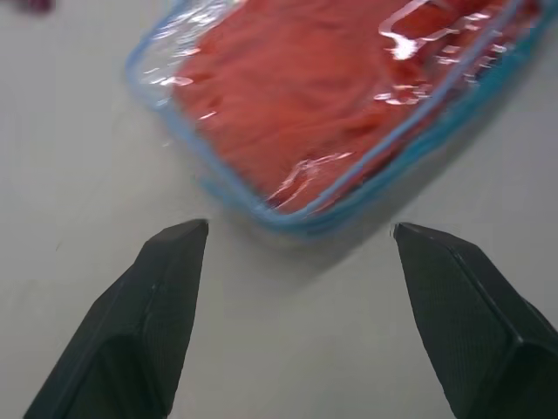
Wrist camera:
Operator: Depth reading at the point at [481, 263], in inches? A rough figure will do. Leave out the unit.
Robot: 3
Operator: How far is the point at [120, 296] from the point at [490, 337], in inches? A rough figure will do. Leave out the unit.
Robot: 3
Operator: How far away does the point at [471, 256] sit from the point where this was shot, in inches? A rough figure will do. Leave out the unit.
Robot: 3
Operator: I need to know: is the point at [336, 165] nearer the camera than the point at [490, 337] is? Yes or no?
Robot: No.
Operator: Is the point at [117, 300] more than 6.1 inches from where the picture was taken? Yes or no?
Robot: No.
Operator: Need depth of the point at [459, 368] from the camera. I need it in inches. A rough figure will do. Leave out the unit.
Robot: 3
